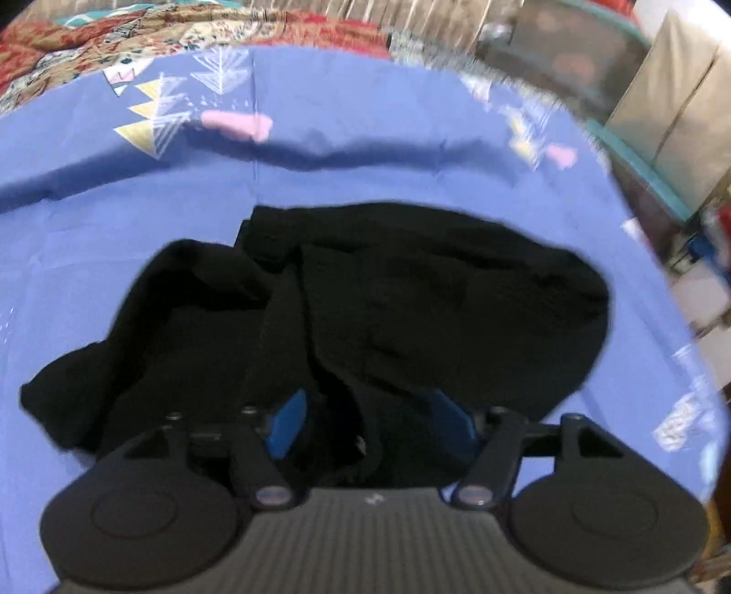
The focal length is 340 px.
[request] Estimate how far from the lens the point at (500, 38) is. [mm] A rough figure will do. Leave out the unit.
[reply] 888
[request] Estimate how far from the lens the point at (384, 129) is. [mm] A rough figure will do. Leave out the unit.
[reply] 398
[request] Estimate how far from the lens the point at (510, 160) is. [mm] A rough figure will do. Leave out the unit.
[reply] 499
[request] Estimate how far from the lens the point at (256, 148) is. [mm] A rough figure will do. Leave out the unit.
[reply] 332
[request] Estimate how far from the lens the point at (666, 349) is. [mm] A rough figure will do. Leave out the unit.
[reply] 416
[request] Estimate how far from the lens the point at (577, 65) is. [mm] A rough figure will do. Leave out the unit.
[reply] 692
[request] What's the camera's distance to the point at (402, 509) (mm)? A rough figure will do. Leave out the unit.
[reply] 56
